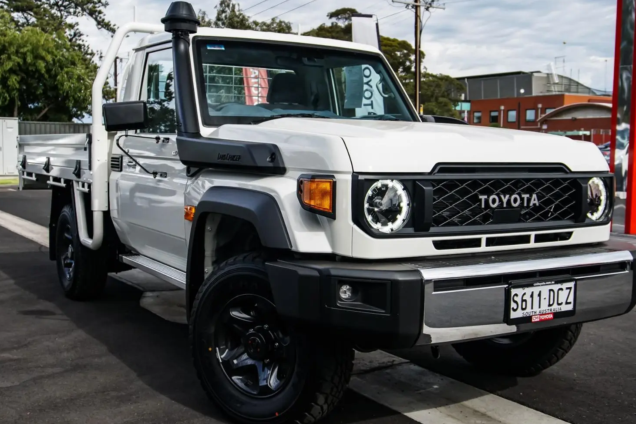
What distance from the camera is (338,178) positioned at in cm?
313

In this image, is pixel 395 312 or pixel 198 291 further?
pixel 198 291

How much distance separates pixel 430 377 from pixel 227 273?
1632mm

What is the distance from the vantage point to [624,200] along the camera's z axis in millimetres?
12907

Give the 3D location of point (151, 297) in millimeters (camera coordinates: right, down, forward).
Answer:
(-1532, 790, 6675)

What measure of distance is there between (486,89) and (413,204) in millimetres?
78021

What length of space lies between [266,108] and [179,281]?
1184 millimetres

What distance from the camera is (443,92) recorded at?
55.8 meters

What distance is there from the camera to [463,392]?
13.8ft

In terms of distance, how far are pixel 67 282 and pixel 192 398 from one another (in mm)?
2907

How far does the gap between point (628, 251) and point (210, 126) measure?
2351 millimetres

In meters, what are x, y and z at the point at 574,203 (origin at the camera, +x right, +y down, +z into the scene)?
(1.32, -0.05, 3.74)

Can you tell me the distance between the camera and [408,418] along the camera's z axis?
3.75m

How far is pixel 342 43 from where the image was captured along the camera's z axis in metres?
5.08

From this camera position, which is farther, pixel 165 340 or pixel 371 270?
pixel 165 340

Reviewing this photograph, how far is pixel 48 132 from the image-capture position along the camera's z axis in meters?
28.2

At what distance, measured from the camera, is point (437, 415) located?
3813 mm

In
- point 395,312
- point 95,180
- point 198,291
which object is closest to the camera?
point 395,312

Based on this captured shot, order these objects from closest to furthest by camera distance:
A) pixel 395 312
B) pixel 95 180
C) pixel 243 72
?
pixel 395 312, pixel 243 72, pixel 95 180

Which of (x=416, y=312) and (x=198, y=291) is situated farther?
(x=198, y=291)

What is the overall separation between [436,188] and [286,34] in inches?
82.3

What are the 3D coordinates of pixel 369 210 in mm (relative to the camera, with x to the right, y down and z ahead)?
(224, -7, 3140)

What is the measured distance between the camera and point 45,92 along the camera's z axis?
3239 cm
